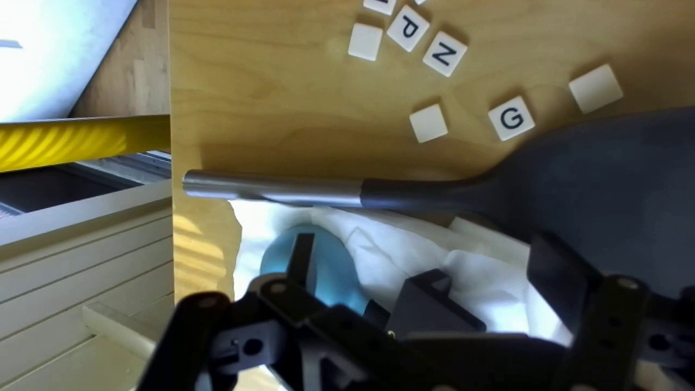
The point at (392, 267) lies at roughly 10 inches from the camera.
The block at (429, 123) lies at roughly 10 inches from the camera.
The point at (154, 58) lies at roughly 51 inches from the camera.
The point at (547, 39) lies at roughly 8 inches from the camera.
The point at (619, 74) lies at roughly 8 inches from the camera.
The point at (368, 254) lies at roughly 10 inches from the camera.
